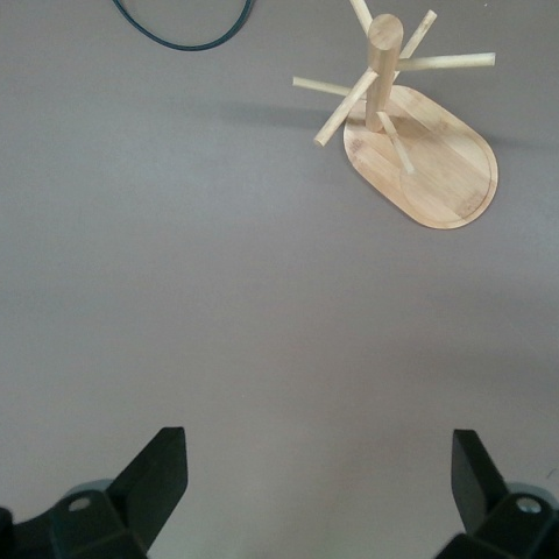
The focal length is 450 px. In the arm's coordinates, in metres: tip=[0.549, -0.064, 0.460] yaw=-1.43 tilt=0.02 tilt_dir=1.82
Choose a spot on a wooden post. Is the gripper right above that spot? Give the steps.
Wooden post: pixel (386, 29)
Going straight down, the gripper lands at: (348, 299)
Error right in the picture: about 0.039 m
Error up in the picture: about 0.225 m
Picture right, in the arm's axes = (cos(yaw), sin(yaw)) = (cos(-1.43), sin(-1.43)) = (0.140, -0.990)
Picture up, in the arm's axes = (-sin(yaw), cos(yaw)) = (0.990, 0.140)
Move = error right * picture right + error up * picture up = 0.039 * (0.140, -0.990) + 0.225 * (0.990, 0.140) = (0.228, -0.007) m
New position = tip + move = (0.549, -0.064) + (0.228, -0.007) = (0.777, -0.071) m
Length of the move = sqrt(0.228^2 + (-0.007)^2) = 0.228 m
Lined up (within 0.02 m)? 0.228 >= 0.02, so no
